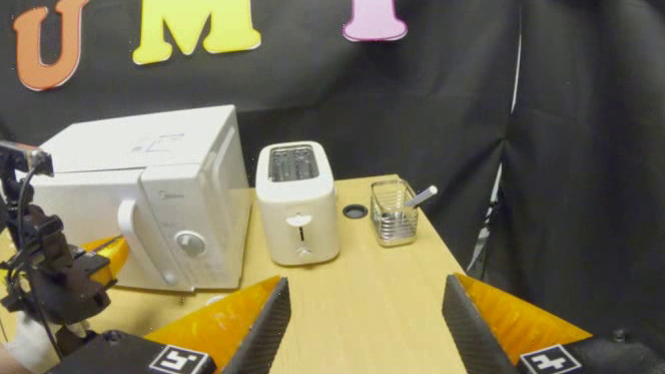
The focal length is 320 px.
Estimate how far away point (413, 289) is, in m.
0.467
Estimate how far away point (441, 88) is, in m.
0.879
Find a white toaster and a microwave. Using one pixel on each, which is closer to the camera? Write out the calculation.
White toaster: at (292, 170), depth ≈ 53.7 cm
Microwave: at (145, 185), depth ≈ 33.6 cm
Depths: 33.6 < 53.7
Answer: microwave
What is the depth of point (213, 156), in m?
0.431
